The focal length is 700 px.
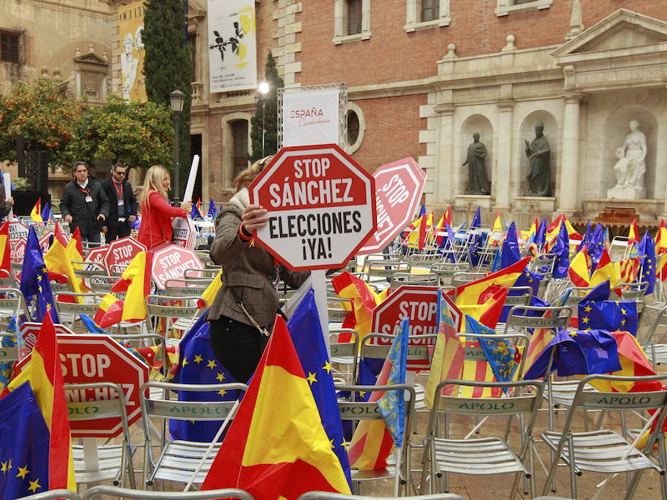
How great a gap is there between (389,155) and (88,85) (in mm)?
19096

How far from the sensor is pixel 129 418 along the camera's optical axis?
2.99 meters

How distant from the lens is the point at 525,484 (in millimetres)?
3893

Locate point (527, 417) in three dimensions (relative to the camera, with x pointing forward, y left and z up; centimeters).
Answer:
(514, -141, -122)

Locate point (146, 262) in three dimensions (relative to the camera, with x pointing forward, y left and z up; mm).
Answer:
(5254, 1409, -97)

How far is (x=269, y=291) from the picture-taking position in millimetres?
3418

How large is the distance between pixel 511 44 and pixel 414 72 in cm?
327

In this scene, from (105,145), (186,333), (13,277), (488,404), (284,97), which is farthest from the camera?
(105,145)

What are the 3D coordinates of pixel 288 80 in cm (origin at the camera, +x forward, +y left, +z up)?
(2410, 156, 583)

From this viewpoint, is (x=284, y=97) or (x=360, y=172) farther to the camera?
(x=284, y=97)

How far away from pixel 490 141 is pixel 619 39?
4.14 m

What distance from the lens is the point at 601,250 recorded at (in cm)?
894

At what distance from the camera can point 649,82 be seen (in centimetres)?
1572

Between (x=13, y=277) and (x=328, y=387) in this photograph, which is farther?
(x=13, y=277)

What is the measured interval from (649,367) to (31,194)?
16037mm

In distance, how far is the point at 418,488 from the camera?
12.5ft

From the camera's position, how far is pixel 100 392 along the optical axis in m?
2.91

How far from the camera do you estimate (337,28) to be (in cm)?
2249

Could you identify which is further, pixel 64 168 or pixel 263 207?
pixel 64 168

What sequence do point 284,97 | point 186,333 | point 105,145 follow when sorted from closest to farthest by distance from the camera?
point 186,333, point 284,97, point 105,145

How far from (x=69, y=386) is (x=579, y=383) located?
213 cm

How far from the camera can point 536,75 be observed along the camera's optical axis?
17732 millimetres

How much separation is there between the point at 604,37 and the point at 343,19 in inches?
355
